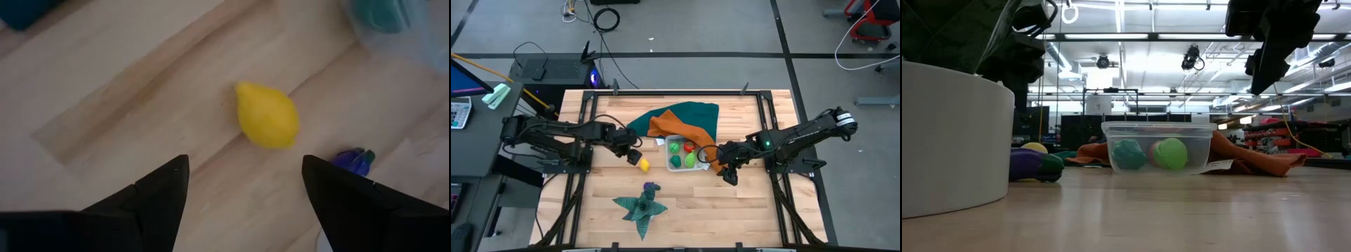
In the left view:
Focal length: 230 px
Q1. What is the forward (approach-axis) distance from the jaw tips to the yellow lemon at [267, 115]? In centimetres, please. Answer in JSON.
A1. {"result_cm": 6.3}

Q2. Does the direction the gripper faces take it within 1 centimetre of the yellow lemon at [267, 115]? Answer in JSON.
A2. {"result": false}

